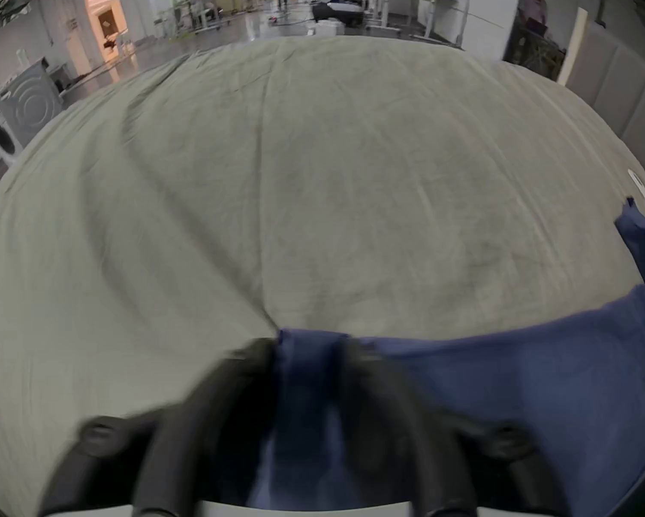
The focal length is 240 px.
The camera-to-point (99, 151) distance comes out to 22.6 centimeters.
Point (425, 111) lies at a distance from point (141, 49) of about 629.1 centimeters.
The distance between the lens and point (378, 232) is 17.0 centimeters.
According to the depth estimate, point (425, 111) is 26.0 centimeters from the camera.
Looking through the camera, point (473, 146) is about 22.9 centimeters away.
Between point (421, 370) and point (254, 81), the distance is 40.9 centimeters.
